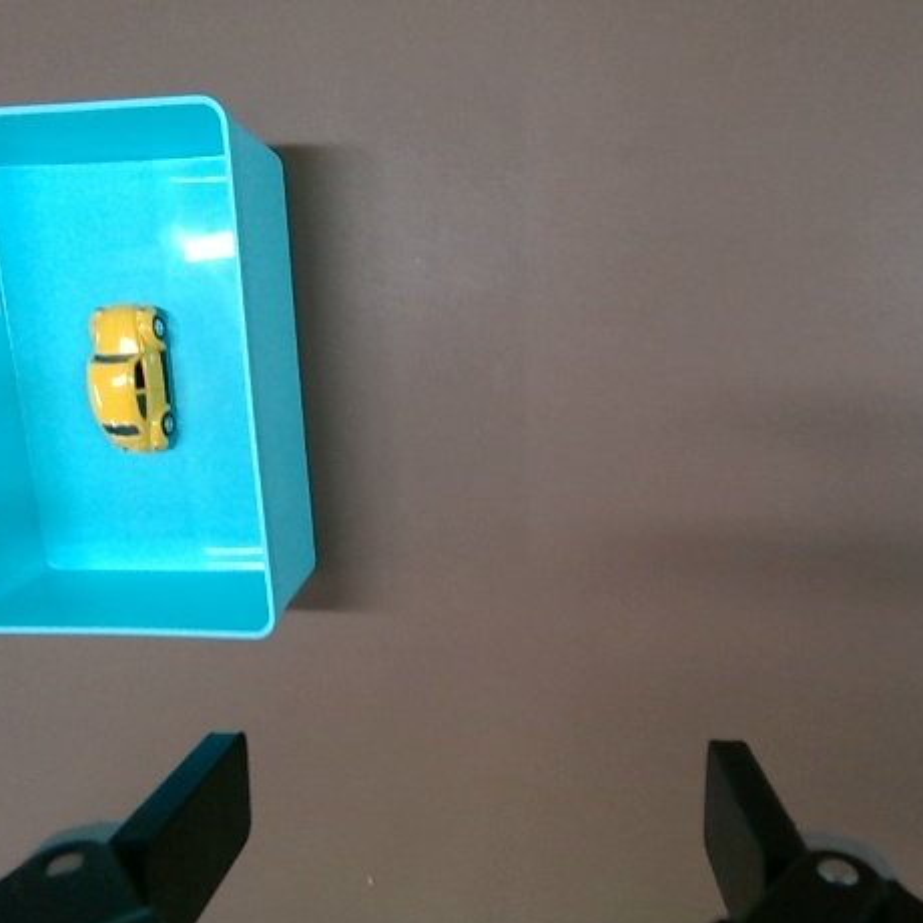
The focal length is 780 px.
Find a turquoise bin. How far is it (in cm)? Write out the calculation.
Pixel: (275, 362)
Edges: (76, 103), (108, 633)
Size in the image = sqrt((108 - 76)^2 + (633 - 103)^2) = 531 px
Actual size ≈ 32.3 cm
Depth = focal length * actual size / size in the image = 780 * 32.3 / 531 = 47.4 cm
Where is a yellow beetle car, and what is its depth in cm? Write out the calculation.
Pixel: (129, 378)
Edges: (121, 305), (136, 452)
Size in the image = sqrt((136 - 121)^2 + (452 - 305)^2) = 148 px
Actual size ≈ 10.5 cm
Depth = focal length * actual size / size in the image = 780 * 10.5 / 148 = 55.3 cm
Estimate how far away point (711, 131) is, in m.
0.495
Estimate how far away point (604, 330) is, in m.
0.530
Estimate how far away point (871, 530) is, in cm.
54.4
